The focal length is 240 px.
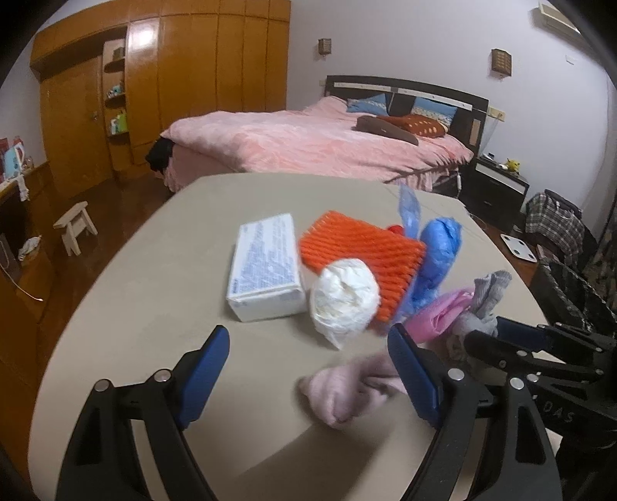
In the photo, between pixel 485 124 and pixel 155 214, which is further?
pixel 485 124

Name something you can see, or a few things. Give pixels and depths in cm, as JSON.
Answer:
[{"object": "beige table", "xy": [154, 308], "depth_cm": 18.5}, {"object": "pink bed", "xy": [309, 143], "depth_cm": 63.8}, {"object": "wooden wardrobe", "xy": [174, 85], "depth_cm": 182.7}, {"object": "white box", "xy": [266, 266], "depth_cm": 18.4}, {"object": "white crumpled wad", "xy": [343, 301], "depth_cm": 15.2}, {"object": "pale pink sock", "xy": [347, 393], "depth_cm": 11.5}]

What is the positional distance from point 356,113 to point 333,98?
0.544 meters

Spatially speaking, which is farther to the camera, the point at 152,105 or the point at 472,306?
the point at 152,105

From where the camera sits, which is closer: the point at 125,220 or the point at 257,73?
the point at 125,220

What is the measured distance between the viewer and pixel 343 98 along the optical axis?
2266 millimetres

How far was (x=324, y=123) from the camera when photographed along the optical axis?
48.82 inches

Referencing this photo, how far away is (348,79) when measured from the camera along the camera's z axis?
2.123 m

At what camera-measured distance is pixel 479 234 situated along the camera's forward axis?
324mm

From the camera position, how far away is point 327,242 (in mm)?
233

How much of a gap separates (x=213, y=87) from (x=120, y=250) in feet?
10.012

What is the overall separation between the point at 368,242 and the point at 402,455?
0.171 meters

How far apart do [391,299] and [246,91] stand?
3.428m

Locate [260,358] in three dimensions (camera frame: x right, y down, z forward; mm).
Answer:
(-34, 69, 158)

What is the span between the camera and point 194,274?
0.735 feet

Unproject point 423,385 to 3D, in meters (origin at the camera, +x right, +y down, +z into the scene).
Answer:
(0.041, 0.043, 0.069)

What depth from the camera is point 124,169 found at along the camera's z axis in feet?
6.814

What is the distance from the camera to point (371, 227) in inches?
8.40
